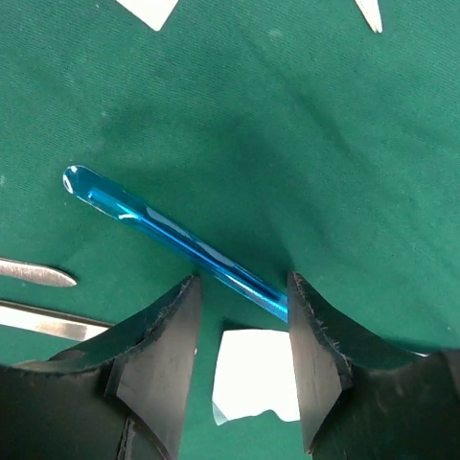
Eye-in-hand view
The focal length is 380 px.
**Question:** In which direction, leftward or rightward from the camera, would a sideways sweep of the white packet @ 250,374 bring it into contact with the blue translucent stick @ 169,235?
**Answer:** leftward

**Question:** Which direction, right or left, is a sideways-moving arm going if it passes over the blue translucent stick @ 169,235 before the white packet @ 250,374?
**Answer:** right

